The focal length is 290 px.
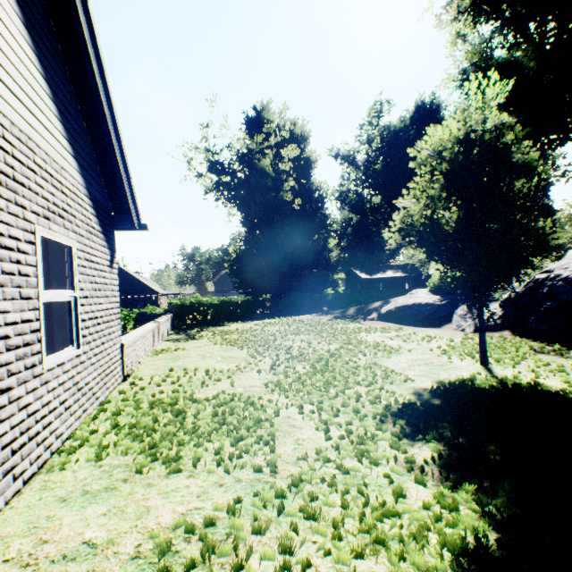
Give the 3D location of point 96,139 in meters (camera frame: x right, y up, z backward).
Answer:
(-3.32, 2.55, -4.99)

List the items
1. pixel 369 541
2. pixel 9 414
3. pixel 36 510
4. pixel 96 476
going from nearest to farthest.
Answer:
pixel 369 541 < pixel 36 510 < pixel 9 414 < pixel 96 476

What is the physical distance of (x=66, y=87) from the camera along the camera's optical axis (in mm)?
4152

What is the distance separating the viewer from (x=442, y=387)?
4621 millimetres

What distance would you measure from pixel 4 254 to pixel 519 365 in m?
7.93

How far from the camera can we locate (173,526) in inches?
79.7

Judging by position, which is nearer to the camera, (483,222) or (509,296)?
(483,222)

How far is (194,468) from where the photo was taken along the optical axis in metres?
2.73

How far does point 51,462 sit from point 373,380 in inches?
185

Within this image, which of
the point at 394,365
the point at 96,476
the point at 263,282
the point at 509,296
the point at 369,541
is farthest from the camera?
the point at 263,282

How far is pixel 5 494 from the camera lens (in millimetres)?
2436

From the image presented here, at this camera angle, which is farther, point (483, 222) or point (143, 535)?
point (483, 222)

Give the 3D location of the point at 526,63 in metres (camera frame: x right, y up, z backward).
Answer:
(14.36, 13.24, -17.05)

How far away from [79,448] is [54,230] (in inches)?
103

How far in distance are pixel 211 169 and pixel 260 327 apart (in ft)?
61.8

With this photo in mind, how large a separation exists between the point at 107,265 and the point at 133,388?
238cm

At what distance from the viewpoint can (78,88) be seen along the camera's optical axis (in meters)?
4.41

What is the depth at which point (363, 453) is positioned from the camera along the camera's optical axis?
2.96 m

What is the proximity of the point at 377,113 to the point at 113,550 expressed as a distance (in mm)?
48931

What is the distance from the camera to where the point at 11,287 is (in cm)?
267

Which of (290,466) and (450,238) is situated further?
(450,238)

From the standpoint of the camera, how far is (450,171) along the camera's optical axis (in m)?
5.38

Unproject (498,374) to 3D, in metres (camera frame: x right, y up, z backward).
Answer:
(3.79, -1.59, -5.10)
